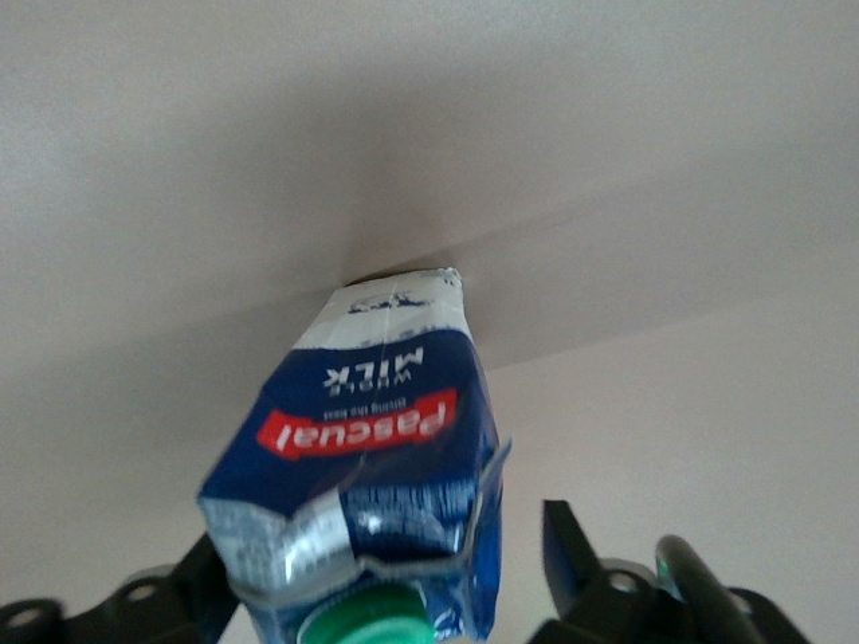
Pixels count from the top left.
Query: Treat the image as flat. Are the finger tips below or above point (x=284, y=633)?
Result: above
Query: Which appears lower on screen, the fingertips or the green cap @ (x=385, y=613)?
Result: the green cap @ (x=385, y=613)
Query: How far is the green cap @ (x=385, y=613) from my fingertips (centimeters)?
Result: 5.0 centimeters
